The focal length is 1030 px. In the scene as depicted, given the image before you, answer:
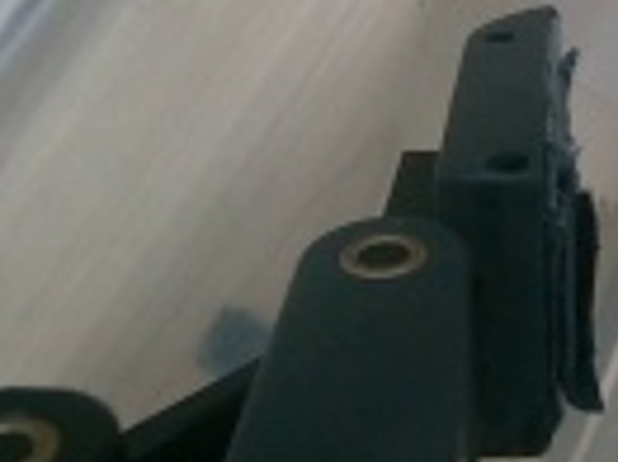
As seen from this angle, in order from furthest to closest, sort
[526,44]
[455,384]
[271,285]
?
[271,285] → [526,44] → [455,384]

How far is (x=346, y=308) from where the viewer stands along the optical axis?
0.229ft

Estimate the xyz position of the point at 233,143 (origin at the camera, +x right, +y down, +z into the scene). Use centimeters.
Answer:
(-1.1, -1.4, 17.1)

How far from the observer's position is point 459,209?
0.076 meters

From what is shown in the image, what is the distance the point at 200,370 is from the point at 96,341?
0.61 inches

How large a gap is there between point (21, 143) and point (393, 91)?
0.057 m

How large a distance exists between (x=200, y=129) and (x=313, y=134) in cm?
1.7

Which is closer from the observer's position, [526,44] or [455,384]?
[455,384]

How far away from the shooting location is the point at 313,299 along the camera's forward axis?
2.82 inches

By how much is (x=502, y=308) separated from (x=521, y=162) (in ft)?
0.037

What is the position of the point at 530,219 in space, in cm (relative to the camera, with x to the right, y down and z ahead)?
(1.6, -0.1, 7.4)

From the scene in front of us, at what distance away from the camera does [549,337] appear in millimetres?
78

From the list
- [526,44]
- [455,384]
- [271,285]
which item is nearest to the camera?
[455,384]

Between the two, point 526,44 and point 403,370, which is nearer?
point 403,370

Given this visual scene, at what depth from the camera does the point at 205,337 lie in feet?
0.547

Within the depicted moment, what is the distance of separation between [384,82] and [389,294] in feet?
0.349

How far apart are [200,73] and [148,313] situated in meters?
0.038

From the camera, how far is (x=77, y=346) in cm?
16.7

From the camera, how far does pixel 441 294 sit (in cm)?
6.9

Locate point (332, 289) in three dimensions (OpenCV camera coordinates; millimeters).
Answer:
(2, 4, 72)

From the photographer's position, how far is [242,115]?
17.2cm

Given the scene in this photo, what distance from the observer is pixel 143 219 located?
0.557 ft
